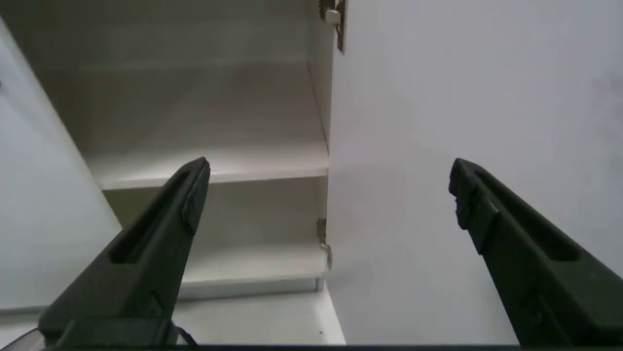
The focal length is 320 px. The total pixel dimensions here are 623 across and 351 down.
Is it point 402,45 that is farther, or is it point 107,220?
point 107,220

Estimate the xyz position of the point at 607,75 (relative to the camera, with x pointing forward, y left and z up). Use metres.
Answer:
(0.100, -0.095, 0.032)

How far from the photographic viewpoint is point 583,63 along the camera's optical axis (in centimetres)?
10.6

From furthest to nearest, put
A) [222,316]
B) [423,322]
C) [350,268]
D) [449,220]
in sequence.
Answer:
[222,316] → [350,268] → [423,322] → [449,220]

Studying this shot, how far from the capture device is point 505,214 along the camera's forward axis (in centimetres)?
9.4

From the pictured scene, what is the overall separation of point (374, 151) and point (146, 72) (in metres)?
0.710

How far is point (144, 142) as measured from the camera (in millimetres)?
569

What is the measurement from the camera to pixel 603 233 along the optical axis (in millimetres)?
107

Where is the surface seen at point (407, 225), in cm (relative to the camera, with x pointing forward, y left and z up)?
(25.9, -8.0, -4.0)

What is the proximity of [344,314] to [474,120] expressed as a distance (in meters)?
0.476

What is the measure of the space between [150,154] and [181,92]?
0.228 metres

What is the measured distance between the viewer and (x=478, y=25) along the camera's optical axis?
150 millimetres

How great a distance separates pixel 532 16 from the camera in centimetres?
12.2

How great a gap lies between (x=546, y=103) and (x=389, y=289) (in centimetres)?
24.3

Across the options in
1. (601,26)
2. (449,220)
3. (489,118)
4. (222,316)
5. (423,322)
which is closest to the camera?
(601,26)

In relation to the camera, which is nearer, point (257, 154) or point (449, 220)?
point (449, 220)

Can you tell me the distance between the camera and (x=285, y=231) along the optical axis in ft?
2.423

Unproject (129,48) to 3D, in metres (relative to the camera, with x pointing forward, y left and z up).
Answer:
(0.783, 0.441, 0.318)

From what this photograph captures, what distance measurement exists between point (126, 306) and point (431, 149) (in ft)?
0.619

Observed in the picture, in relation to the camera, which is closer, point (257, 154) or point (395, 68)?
point (395, 68)

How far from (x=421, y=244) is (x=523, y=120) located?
0.131 metres

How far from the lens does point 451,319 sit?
0.703ft

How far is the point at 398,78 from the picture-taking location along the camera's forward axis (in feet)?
0.768
